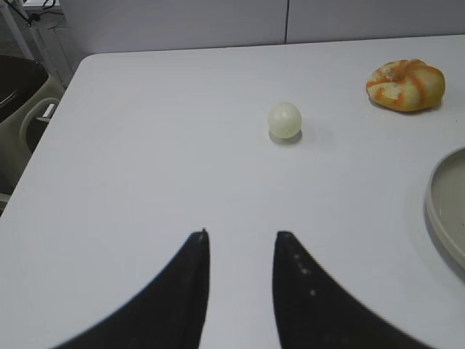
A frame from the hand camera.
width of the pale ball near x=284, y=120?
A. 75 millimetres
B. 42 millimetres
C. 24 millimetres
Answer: B
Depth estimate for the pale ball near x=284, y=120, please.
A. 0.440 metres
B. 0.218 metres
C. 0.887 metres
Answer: A
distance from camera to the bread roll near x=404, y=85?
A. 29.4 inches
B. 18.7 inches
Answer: B
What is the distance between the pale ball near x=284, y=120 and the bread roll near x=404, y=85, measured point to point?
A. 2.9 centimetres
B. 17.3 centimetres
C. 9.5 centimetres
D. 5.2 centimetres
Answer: B
